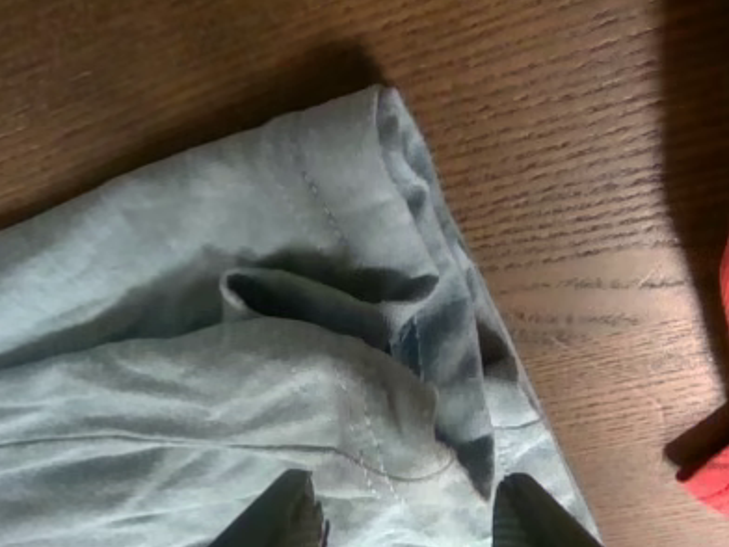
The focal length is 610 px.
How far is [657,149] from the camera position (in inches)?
4.64

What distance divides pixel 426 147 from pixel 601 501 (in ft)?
0.40

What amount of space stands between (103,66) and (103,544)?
0.15 metres

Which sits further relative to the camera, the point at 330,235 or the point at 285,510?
the point at 330,235

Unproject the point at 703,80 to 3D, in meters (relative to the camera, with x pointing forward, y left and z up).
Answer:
(0.110, -0.064, 0.036)

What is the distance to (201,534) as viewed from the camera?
18.6 cm

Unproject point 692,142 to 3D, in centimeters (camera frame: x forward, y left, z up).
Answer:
(11.6, -6.6, 2.6)

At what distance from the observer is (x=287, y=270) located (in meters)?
0.13

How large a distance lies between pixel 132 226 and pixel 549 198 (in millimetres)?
88

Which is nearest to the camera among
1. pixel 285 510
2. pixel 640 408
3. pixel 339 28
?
pixel 285 510

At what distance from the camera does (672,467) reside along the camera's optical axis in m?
0.16

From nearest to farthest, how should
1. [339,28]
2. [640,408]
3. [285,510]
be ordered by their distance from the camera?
[285,510] → [339,28] → [640,408]

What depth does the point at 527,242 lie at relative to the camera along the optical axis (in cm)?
13.2

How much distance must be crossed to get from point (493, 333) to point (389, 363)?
2.6 centimetres

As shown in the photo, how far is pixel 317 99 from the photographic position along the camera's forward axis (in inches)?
4.72

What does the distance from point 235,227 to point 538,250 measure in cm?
6.6

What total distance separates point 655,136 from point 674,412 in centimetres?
7.7

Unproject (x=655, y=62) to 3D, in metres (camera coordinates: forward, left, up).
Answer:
(0.109, -0.054, 0.039)

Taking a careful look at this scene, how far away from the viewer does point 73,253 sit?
13.5cm

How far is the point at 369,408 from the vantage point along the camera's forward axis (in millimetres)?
128

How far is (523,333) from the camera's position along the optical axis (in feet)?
0.47

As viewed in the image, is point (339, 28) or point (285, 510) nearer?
point (285, 510)

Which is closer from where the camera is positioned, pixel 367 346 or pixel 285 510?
pixel 285 510
